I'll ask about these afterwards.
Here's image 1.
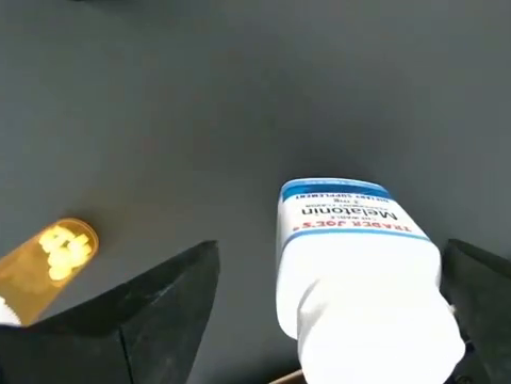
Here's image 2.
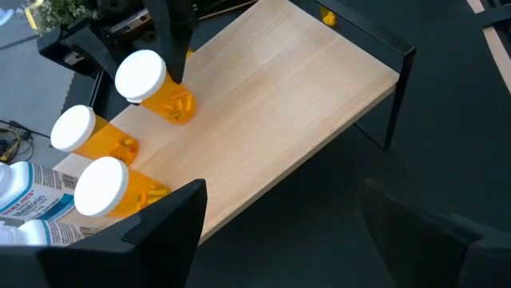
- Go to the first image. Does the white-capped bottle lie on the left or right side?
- Right
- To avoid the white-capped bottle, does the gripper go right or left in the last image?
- Right
